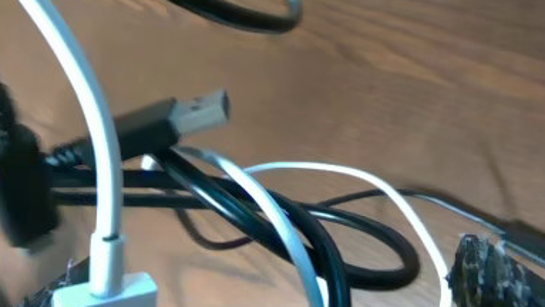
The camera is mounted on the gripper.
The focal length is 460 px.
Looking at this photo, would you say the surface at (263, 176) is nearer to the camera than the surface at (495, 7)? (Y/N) N
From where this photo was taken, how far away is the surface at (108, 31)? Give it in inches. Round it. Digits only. 24
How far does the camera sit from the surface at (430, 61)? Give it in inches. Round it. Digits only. 13
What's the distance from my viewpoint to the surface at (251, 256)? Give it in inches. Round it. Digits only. 14
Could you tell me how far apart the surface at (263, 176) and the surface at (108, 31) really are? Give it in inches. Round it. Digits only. 14
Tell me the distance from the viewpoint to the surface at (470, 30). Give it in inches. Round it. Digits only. 12
